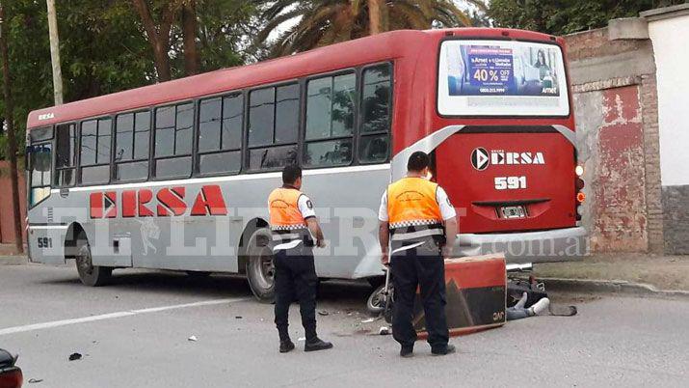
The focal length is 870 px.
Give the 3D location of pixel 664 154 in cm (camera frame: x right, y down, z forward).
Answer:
(518, -63, 1407)

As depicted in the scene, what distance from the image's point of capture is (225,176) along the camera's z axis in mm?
12023

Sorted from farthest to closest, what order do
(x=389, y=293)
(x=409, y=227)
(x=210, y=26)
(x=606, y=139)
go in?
(x=210, y=26) → (x=606, y=139) → (x=389, y=293) → (x=409, y=227)

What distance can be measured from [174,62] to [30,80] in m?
3.92

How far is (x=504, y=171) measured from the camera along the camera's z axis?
9.82m

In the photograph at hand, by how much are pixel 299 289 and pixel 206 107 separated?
525 cm

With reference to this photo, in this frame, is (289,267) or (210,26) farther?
(210,26)

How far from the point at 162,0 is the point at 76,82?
6103 millimetres

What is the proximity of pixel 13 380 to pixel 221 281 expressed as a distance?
39.4 ft

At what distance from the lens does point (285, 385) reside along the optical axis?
6.77m

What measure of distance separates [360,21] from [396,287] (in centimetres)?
1763

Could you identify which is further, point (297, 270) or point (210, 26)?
point (210, 26)

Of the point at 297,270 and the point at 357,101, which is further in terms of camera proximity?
the point at 357,101

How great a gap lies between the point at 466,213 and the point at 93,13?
45.7 feet

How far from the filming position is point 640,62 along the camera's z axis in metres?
14.3

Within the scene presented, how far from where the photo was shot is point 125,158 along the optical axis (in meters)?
14.1

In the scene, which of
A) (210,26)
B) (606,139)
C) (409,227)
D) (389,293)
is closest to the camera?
(409,227)

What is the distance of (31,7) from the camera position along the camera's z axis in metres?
22.8

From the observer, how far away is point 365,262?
9.89 meters

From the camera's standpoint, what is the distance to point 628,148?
572 inches

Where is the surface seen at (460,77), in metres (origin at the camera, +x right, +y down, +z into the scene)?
(1.29, -1.30, 9.72)

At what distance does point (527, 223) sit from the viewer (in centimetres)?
996

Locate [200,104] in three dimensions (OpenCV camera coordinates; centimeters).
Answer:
(-208, -129, 1258)
